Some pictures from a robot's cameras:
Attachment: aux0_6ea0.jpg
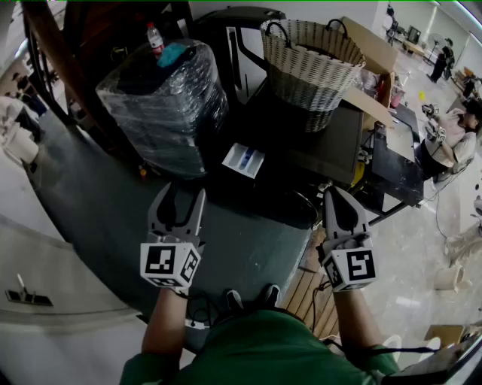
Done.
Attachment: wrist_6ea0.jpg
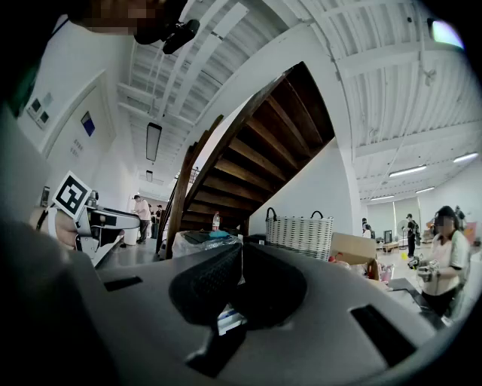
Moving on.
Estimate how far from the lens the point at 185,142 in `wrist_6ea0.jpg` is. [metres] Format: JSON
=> {"answer_m": 1.79}
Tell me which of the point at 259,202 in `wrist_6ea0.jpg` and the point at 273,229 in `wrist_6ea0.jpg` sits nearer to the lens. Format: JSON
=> {"answer": "point at 273,229 in `wrist_6ea0.jpg`"}
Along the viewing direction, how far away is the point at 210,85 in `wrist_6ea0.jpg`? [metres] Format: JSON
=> {"answer_m": 1.03}
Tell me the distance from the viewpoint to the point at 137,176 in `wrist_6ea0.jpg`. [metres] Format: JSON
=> {"answer_m": 3.62}
